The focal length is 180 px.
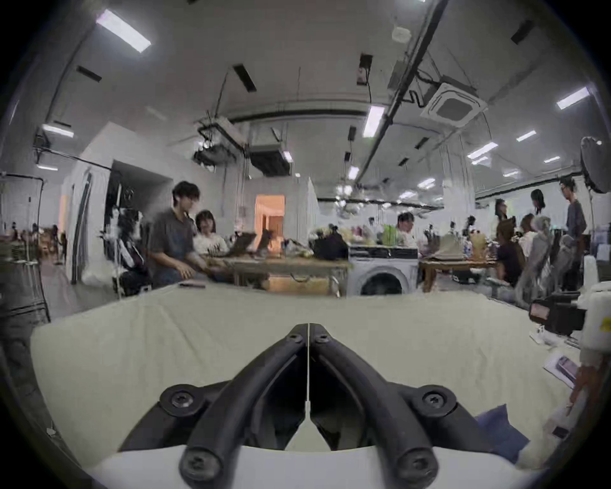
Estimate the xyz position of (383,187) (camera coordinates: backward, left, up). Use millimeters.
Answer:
(-8207, -3853, 2878)

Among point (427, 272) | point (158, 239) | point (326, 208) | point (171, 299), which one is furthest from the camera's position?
point (326, 208)

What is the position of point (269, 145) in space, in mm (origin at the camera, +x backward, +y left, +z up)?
(-4807, 1073, 2971)

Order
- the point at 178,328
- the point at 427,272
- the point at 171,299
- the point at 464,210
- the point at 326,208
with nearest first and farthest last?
the point at 178,328, the point at 171,299, the point at 427,272, the point at 464,210, the point at 326,208

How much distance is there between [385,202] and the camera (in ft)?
26.963

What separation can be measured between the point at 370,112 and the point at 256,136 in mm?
4613

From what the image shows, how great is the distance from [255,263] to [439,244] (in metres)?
1.615

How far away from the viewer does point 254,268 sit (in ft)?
4.515

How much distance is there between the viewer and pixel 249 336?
19.89 inches

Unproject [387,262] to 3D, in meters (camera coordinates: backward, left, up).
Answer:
(-1.277, -0.619, -0.133)

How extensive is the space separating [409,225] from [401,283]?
1.024 metres

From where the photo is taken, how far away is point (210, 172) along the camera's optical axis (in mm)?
5280

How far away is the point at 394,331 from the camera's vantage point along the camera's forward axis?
0.545 metres

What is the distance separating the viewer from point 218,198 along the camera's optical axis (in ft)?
18.656

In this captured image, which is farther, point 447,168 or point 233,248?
point 447,168

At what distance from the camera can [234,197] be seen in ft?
18.906

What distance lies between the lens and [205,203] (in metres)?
5.135

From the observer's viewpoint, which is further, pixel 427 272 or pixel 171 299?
pixel 427 272

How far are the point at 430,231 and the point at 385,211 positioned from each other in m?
2.922

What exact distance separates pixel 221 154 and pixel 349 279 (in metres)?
5.497

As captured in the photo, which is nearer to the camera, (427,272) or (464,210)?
(427,272)

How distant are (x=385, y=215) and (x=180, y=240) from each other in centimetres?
868.1

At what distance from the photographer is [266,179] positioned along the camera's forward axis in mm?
6247
